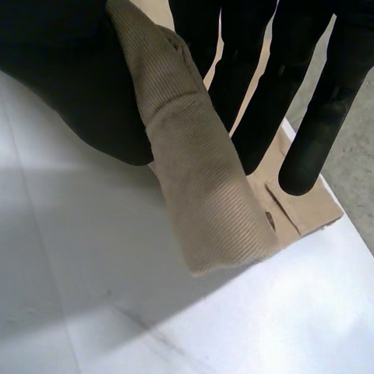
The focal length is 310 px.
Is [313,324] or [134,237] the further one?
[313,324]

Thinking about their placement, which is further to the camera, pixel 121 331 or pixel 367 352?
pixel 367 352

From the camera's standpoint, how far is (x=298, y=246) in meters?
0.307

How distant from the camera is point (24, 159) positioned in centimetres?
14.7

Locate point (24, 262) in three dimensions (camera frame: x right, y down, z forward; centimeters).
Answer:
(-6.4, 3.0, 12.3)

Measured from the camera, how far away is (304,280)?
27.6 cm

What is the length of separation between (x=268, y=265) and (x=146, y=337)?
0.445ft

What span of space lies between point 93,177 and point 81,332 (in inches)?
3.10

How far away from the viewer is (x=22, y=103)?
6.45 inches

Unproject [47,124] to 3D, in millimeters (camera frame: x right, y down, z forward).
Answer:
(-75, -33, 168)

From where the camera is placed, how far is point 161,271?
16.8 centimetres

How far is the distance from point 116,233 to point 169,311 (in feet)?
0.159

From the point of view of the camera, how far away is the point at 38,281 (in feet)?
0.403

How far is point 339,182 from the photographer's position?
0.560 m

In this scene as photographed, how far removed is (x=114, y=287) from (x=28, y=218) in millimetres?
49

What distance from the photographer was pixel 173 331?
0.499ft

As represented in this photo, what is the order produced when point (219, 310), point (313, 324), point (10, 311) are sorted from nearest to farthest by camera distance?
point (10, 311), point (219, 310), point (313, 324)
